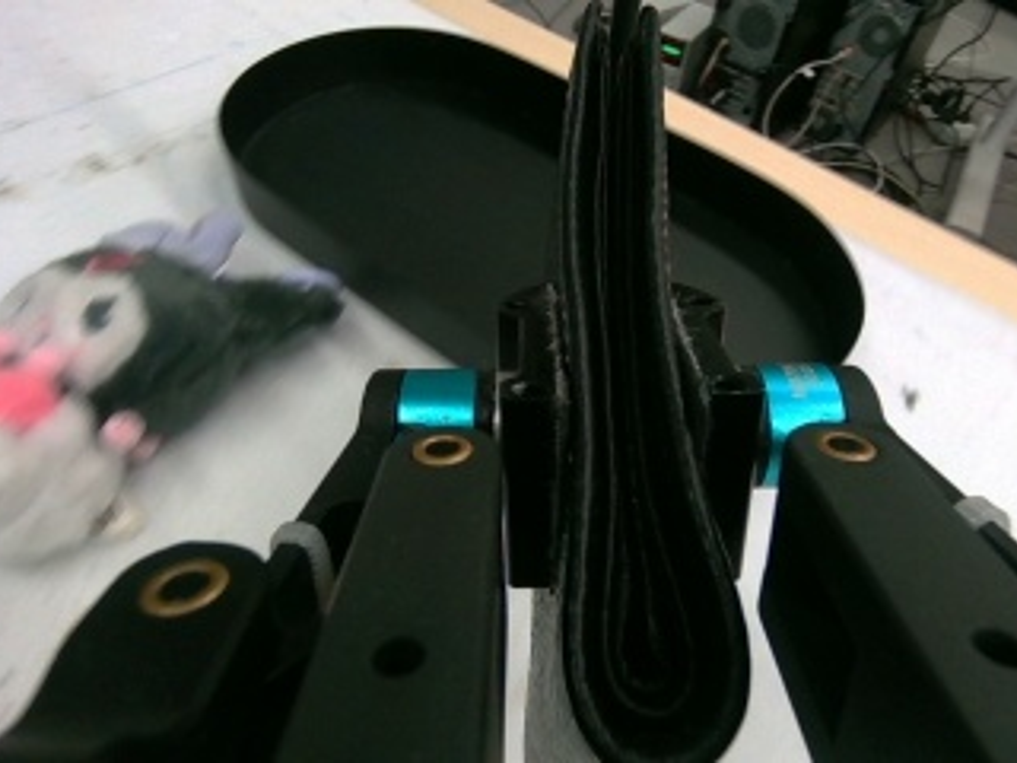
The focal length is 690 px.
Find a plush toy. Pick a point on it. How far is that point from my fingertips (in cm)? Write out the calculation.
Where the fingertips would meet: at (603, 421), depth: about 11.2 cm
Plush toy: at (122, 338), depth: about 19.4 cm
Ahead = object depth - fingertip depth = 19.4 - 11.2 = 8.2 cm
Right of the fingertips: about -13.0 cm
Down from the fingertips: about -1.8 cm
Total distance = sqrt(ahead^2 + right^2 + down^2) = sqrt(8.2^2 + (-13.0)^2 + (-1.8)^2) = 15.5 cm
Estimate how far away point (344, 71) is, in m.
0.36
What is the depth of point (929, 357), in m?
0.29
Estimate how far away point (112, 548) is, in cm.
20.5
